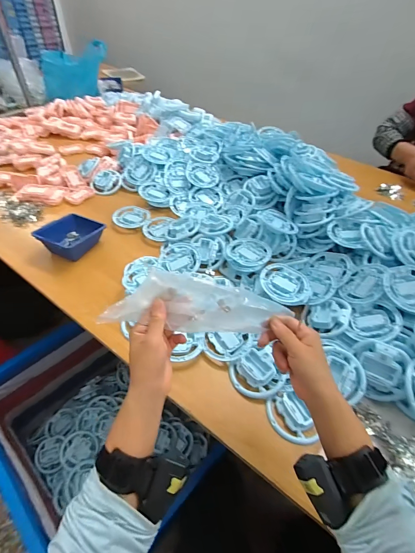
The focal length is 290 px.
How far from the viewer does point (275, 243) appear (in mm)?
727

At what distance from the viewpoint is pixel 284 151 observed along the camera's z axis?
35.19 inches

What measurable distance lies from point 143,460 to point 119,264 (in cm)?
48.9

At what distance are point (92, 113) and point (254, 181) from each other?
2.927 ft

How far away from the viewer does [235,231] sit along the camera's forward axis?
0.797 meters

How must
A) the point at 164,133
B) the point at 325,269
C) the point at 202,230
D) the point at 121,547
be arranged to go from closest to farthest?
the point at 121,547 → the point at 325,269 → the point at 202,230 → the point at 164,133

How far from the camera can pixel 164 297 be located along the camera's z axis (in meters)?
0.374

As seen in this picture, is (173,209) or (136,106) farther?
(136,106)

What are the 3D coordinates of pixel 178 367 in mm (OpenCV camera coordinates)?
(-53, 168, 538)

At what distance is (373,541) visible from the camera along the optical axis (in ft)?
0.954

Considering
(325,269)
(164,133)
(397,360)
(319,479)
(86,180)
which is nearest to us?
(319,479)

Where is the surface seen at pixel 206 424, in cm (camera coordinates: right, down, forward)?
(-0.1, 24.7, 48.4)

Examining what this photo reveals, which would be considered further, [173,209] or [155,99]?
[155,99]

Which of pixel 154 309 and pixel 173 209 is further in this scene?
pixel 173 209

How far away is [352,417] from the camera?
1.118ft

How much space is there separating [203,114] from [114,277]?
2.705 feet

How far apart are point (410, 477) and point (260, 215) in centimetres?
58.3

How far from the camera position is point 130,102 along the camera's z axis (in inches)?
48.57

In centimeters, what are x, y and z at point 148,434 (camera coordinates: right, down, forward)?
(-6.8, 18.4, 33.6)

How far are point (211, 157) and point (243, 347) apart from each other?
64.6 centimetres

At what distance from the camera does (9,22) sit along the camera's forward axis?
162.0cm

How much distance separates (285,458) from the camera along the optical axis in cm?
43.7

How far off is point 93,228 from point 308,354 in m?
0.615
